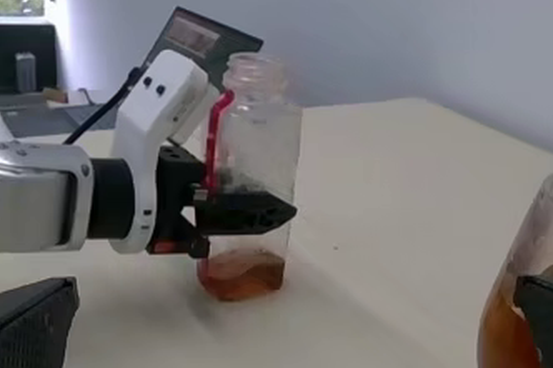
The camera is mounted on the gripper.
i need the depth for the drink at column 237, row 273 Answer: ~41.8 cm
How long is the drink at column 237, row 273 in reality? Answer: ~5.6 cm
